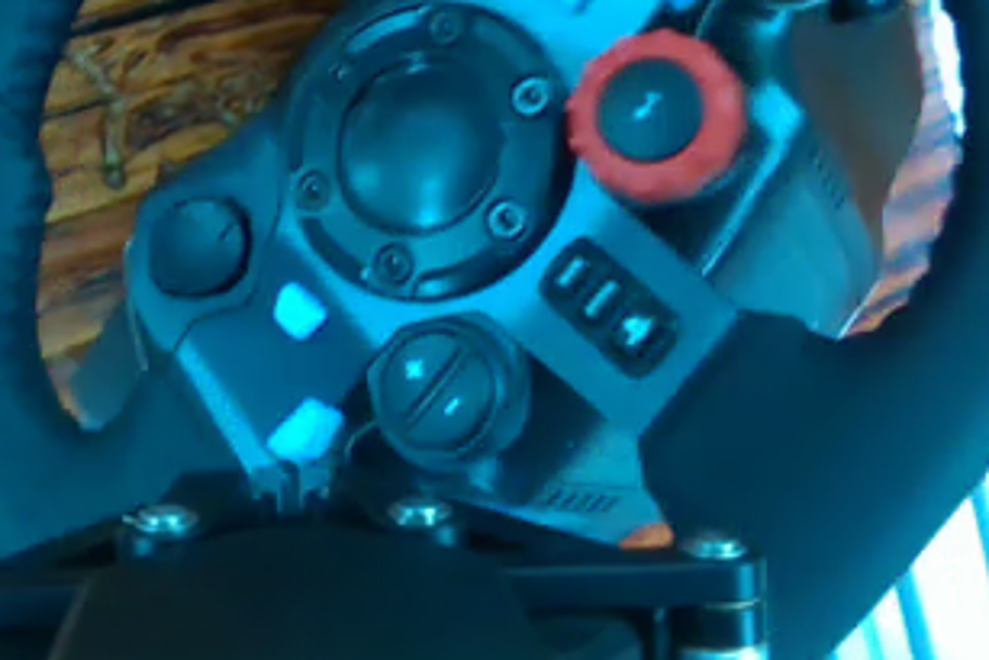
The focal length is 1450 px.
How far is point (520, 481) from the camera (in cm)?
32.9
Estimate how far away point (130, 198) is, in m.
0.491
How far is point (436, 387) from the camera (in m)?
0.315
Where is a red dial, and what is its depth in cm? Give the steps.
Location: (658, 104)
Edge pixels: (593, 173), (724, 59)
Size in the image = √((724 - 593)² + (173 - 59)²) = 174 px
Physical size ≈ 3.5 cm
Distance = focal length × physical size / size in the image = 1450 × 3.5 / 174 = 29.2 cm
